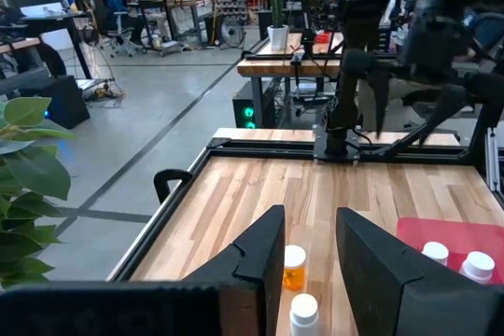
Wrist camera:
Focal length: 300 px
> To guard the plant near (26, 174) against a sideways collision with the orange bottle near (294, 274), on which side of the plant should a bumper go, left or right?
right
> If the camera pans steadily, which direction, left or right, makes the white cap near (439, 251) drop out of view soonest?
left
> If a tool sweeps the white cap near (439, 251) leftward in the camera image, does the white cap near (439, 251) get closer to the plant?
yes
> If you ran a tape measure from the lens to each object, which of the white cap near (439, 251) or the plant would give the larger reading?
the white cap
